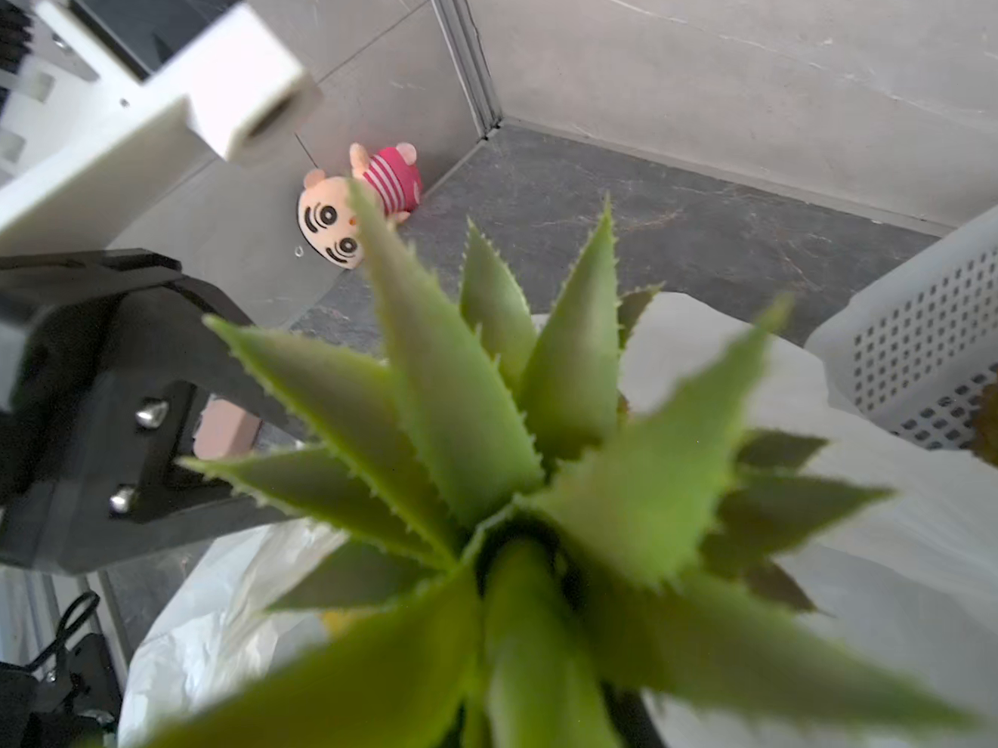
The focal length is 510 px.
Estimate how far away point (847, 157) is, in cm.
49.2
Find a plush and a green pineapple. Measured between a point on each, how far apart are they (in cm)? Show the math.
Plush: at (386, 174), depth ≈ 69.2 cm
Green pineapple: at (552, 567), depth ≈ 8.1 cm
Gap in the image plane ≈ 28.1 cm
Depth gap = 69.2 - 8.1 = 61.1 cm
Total distance = √(gap in the image plane² + depth gap²) = √(28.1² + 61.1²) = 67.3 cm
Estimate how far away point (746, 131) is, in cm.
54.9
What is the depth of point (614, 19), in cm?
57.0
